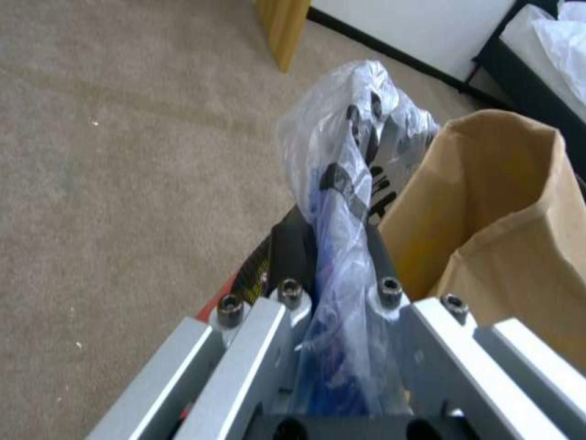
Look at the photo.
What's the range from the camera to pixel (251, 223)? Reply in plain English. Measured from the camera, pixel (251, 223) is 25.9 inches away.
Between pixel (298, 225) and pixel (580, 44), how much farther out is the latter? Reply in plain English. Depth-wise, pixel (580, 44) exceeds pixel (298, 225) by 57.2 inches.
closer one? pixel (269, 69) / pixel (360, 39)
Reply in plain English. In this photo, of pixel (269, 69) and pixel (360, 39), the one closer to the camera is pixel (269, 69).
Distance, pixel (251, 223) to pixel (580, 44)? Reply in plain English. A string stretched from pixel (251, 223) to pixel (580, 44) would measure 78.9 inches.
